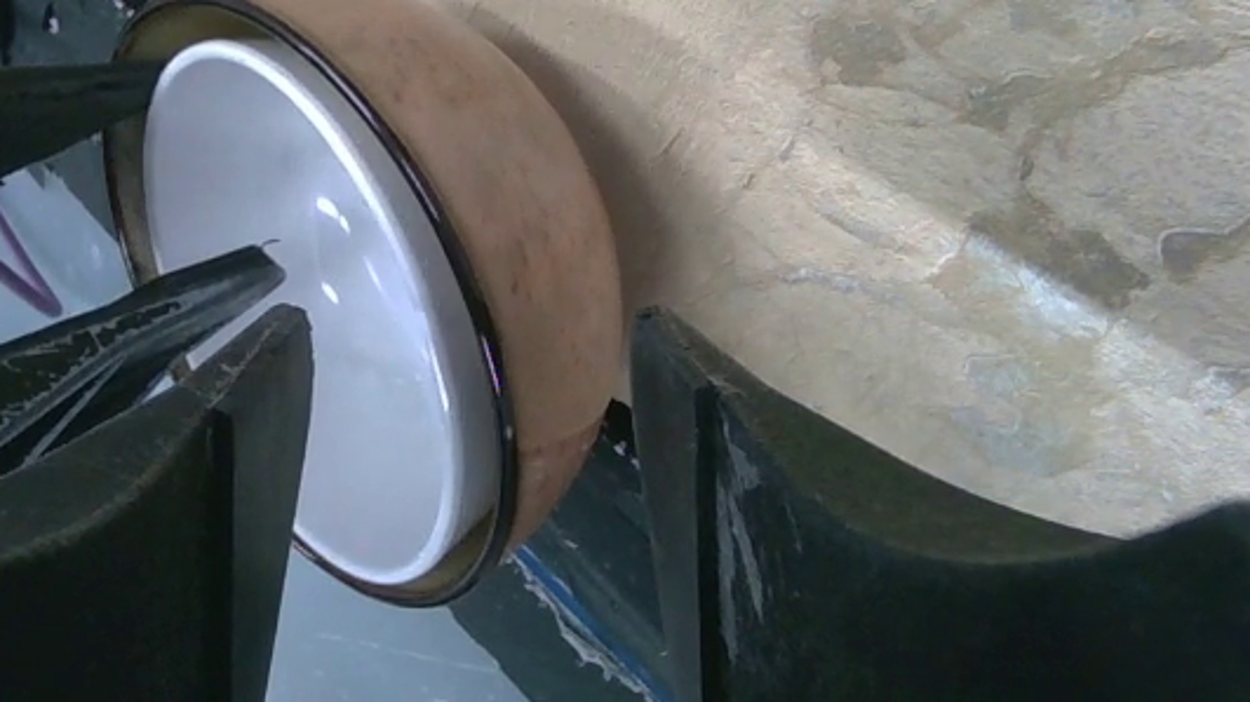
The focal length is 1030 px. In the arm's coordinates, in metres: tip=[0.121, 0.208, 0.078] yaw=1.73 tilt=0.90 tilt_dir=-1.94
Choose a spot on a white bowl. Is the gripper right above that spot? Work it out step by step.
White bowl: pixel (273, 170)
Spot straight below the gripper: (511, 299)
Offset right in the picture ≈ -0.080 m
Offset up in the picture ≈ -0.010 m, after correcting for the viewing angle (in raw pixels, the point is above the landing spot)
Picture right, in the arm's axes = (cos(yaw), sin(yaw)) = (cos(1.73), sin(1.73)) = (-0.159, 0.987)
Picture up, in the arm's axes = (-sin(yaw), cos(yaw)) = (-0.987, -0.159)
Move = offset right × picture right + offset up × picture up = -0.080 × (-0.159, 0.987) + (-0.010) × (-0.987, -0.159) = (0.023, -0.077) m
Target = tip + move = (0.121, 0.208) + (0.023, -0.077) = (0.144, 0.131) m
Length of the move = √(0.023² + (-0.077)²) = 0.080 m
Lined up (within 0.02 m)? 0.080 ≥ 0.02, so no
